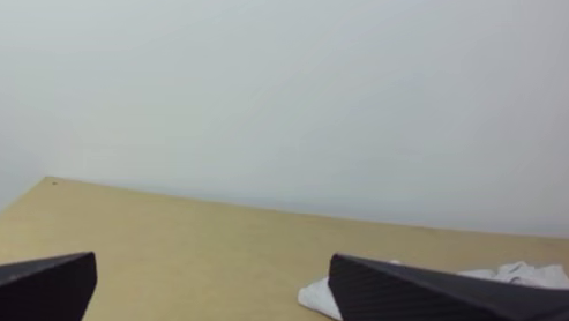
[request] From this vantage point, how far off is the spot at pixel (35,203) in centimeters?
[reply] 43.1
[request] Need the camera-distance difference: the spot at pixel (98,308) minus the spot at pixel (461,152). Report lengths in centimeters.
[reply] -35.9
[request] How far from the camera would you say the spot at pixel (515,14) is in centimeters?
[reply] 60.5
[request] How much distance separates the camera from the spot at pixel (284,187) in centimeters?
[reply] 60.1
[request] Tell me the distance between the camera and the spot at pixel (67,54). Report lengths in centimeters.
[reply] 49.4
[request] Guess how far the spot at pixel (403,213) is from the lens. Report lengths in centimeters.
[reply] 65.1
